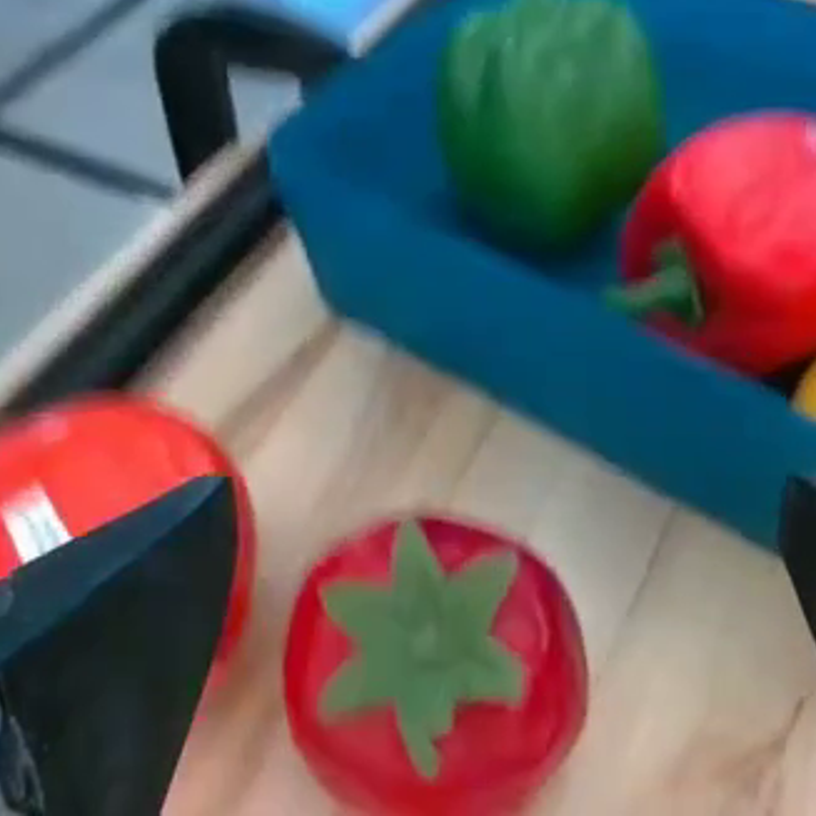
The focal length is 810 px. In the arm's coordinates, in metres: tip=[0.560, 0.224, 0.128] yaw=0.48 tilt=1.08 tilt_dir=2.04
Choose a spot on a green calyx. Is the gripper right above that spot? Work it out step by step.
Green calyx: at (430, 665)
Going straight down, the gripper lands at: (485, 669)
Error right in the picture ≈ -0.010 m
Error up in the picture ≈ 0.002 m
Picture right, in the arm's axes = (cos(yaw), sin(yaw)) = (cos(0.48), sin(0.48)) = (0.887, 0.462)
Picture up, in the arm's axes = (-sin(yaw), cos(yaw)) = (-0.462, 0.887)
Move = error right · picture right + error up · picture up = -0.010 · (0.887, 0.462) + 0.002 · (-0.462, 0.887) = (-0.010, -0.003) m
Goal = tip + move = (0.560, 0.224) + (-0.010, -0.003) = (0.550, 0.221) m
Distance to move = √((-0.010)² + (-0.003)²) = 0.010 m
Lined up (within 0.02 m)? 0.010 < 0.02, so yes
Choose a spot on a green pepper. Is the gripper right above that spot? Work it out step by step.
Green pepper: at (552, 108)
Going straight down, the gripper lands at: (485, 669)
Error right in the picture ≈ 0.029 m
Error up in the picture ≈ 0.178 m
Picture right, in the arm's axes = (cos(yaw), sin(yaw)) = (cos(0.48), sin(0.48)) = (0.887, 0.462)
Picture up, in the arm's axes = (-sin(yaw), cos(yaw)) = (-0.462, 0.887)
Move = error right · picture right + error up · picture up = 0.029 · (0.887, 0.462) + 0.178 · (-0.462, 0.887) = (-0.057, 0.171) m
Goal = tip + move = (0.560, 0.224) + (-0.057, 0.171) = (0.503, 0.395) m
Distance to move = √((-0.057)² + 0.171²) = 0.180 m
Lined up (within 0.02 m)? 0.180 ≥ 0.02, so no
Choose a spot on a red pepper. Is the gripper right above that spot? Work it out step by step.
Red pepper: at (762, 238)
Going straight down, the gripper lands at: (485, 669)
Error right in the picture ≈ 0.081 m
Error up in the picture ≈ 0.116 m
Picture right, in the arm's axes = (cos(yaw), sin(yaw)) = (cos(0.48), sin(0.48)) = (0.887, 0.462)
Picture up, in the arm's axes = (-sin(yaw), cos(yaw)) = (-0.462, 0.887)
Move = error right · picture right + error up · picture up = 0.081 · (0.887, 0.462) + 0.116 · (-0.462, 0.887) = (0.018, 0.140) m
Goal = tip + move = (0.560, 0.224) + (0.018, 0.140) = (0.578, 0.364) m
Distance to move = √(0.018² + 0.140²) = 0.141 m
Lined up (within 0.02 m)? 0.141 ≥ 0.02, so no
